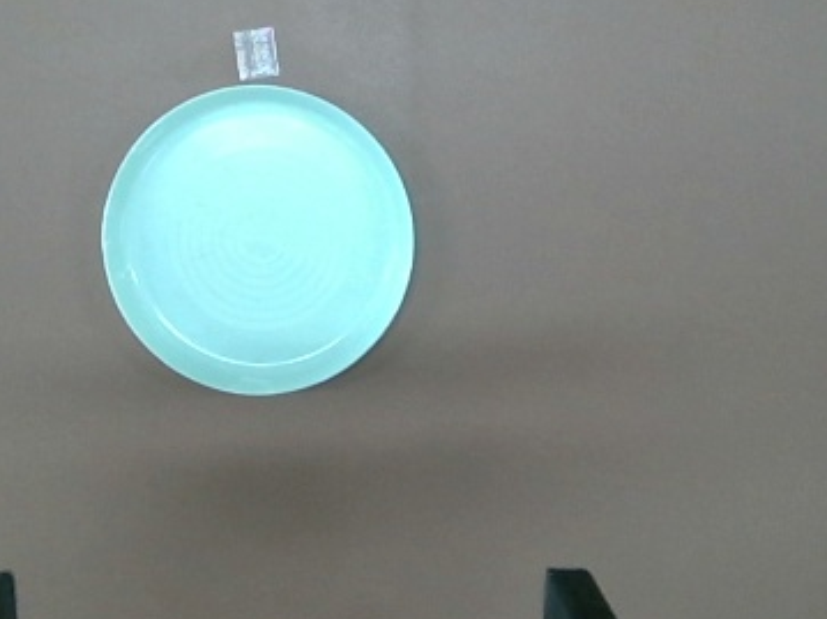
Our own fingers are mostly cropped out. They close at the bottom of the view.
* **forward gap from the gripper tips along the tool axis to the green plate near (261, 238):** 383 millimetres
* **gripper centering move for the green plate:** Left: 36 millimetres, up: 38 millimetres
